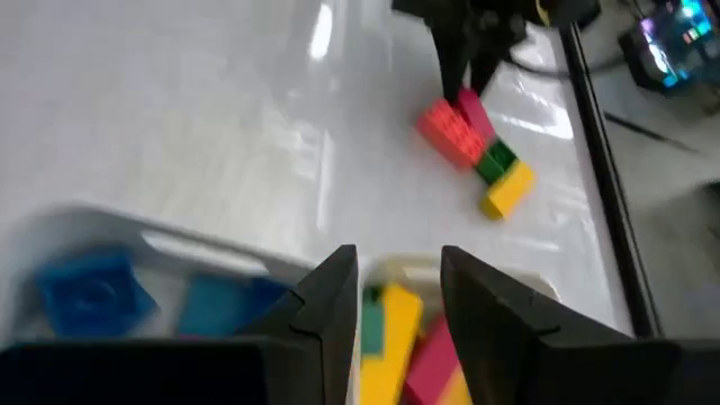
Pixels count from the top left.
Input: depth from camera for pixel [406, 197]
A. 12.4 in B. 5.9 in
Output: A. 12.4 in
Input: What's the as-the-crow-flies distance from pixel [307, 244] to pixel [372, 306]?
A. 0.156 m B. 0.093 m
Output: B. 0.093 m
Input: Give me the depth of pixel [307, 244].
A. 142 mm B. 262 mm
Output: B. 262 mm
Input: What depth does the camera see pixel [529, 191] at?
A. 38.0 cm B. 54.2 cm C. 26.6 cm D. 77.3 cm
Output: A. 38.0 cm
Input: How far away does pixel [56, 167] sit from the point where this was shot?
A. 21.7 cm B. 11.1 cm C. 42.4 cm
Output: A. 21.7 cm
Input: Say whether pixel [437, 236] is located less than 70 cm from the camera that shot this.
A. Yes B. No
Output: A. Yes
